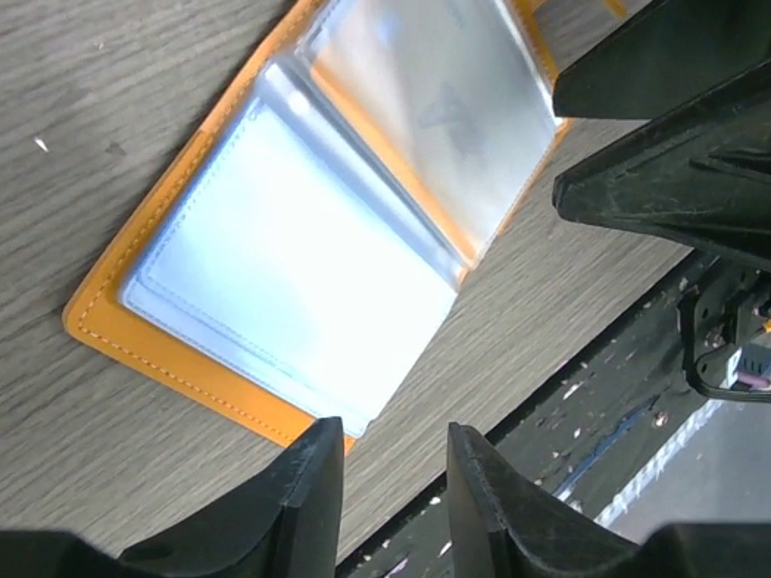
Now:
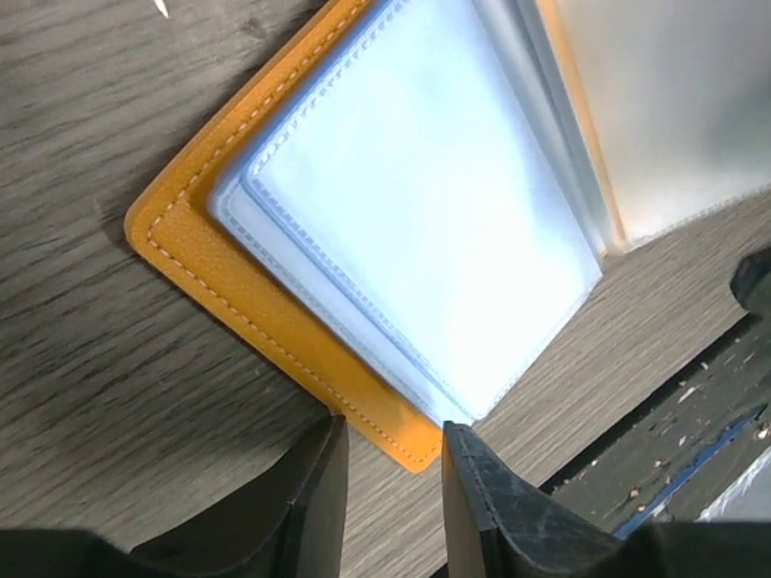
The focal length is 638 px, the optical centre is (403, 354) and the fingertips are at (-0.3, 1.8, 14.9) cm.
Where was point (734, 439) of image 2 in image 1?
[631, 428]
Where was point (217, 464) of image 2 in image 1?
[128, 470]
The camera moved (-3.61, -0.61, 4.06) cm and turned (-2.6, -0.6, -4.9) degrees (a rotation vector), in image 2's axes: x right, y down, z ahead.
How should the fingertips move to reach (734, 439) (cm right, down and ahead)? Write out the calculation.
Match in image 1: (631, 428)
Lens distortion: small
With the camera's turn undone = (631, 428) rotated by (2.6, 0.6, 4.9) degrees = (631, 418)
Disparity in x = 631 - 734 = -103 px
Pixels from centre = 631 - 403 = 228 px
Depth = (focal length × move right - pixels from centre × move ahead) / disparity = (638 × (-3.61) - 228 × 4.06) / (-103) = (-2303.18 - 925.68) / (-103) = -3228.86 / (-103) = 31.3 cm
Right of the camera ≈ 16.4 cm
Down from the camera ≈ 4.2 cm
Offset = (right, down, depth) - fingertips = (16.4, 4.2, 31.3) - (-0.3, 1.8, 14.9) = (16.7, 2.4, 16.4) cm
Between the fingers? no
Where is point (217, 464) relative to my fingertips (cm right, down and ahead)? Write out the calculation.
Match in image 1: (128, 470)
Lens distortion: small
With the camera's turn undone = (128, 470) rotated by (2.6, 0.6, 4.9) degrees = (130, 417)
Disparity in x = 130 - 217 = -87 px
Pixels from centre = 130 - 403 = -273 px
Depth = (focal length × move right - pixels from centre × move ahead) / disparity = (638 × (-3.61) - (-273) × 4.06) / (-87) = (-2303.18 - (-1108.38)) / (-87) = -1194.8 / (-87) = 13.7 cm
Right of the camera = (x - centre x) × depth / focal length = (217 - 403) × 13.7 / 638 = -4.0 cm
Down from the camera = (y - centre y) × depth / focal length = (464 - 354) × 13.7 / 638 = 2.4 cm
Offset = (right, down, depth) - fingertips = (-4.0, 2.4, 13.7) - (-0.3, 1.8, 14.9) = (-3.7, 0.6, -1.2) cm
Between the fingers? maybe
